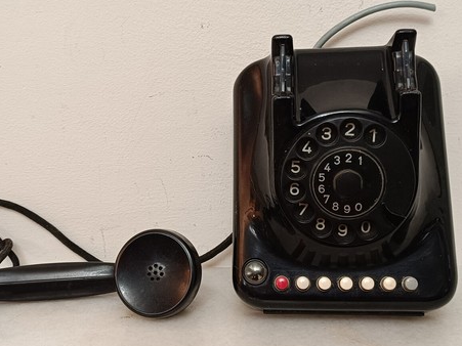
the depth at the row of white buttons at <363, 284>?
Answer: 47.2 centimeters
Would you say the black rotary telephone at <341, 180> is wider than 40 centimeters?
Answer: nope
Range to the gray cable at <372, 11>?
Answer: 54.9 centimeters
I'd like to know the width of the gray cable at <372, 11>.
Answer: 0.6 centimeters
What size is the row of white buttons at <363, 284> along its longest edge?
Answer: 9.3 centimeters
